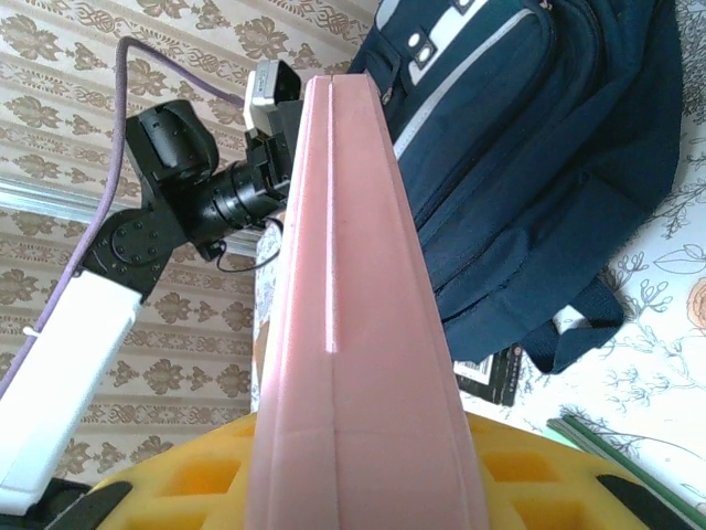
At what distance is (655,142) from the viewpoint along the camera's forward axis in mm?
252

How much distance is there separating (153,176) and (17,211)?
0.661 m

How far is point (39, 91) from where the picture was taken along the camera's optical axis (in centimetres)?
63.5

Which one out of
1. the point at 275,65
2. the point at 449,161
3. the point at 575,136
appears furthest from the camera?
the point at 275,65

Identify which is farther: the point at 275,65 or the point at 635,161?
the point at 275,65

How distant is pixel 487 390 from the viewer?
0.328 metres

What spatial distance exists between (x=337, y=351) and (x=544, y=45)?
269mm

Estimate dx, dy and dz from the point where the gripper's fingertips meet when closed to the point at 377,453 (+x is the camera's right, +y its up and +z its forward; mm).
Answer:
(2, 12, -39)

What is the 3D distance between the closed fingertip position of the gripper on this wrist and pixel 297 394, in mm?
38

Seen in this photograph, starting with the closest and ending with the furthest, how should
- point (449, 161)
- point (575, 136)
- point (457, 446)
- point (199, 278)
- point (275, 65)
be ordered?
point (457, 446), point (575, 136), point (449, 161), point (275, 65), point (199, 278)

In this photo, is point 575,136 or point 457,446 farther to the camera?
point 575,136

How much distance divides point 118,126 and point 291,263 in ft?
1.132

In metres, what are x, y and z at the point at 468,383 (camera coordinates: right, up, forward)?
(0.089, -0.095, 0.343)

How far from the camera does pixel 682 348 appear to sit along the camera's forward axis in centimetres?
23.4

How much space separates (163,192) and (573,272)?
31.9 cm

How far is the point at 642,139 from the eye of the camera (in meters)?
0.254

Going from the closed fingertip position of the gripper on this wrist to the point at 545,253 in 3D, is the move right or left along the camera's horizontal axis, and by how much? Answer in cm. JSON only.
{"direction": "right", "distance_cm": 10.5}

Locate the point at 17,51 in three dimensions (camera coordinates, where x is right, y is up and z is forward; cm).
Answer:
(-46.0, 28.9, 57.8)

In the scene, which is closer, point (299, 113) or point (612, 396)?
point (612, 396)

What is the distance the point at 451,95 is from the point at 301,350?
28.4 cm

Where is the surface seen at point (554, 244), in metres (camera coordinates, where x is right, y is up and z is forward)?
(0.110, 0.011, 0.239)

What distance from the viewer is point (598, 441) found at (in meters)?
0.261

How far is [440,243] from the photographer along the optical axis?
0.965 ft

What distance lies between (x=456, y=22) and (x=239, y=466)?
427mm

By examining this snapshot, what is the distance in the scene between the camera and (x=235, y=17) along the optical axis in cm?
55.6

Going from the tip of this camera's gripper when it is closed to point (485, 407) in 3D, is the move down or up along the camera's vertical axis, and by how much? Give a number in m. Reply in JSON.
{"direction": "down", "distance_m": 0.078}

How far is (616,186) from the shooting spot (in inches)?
9.68
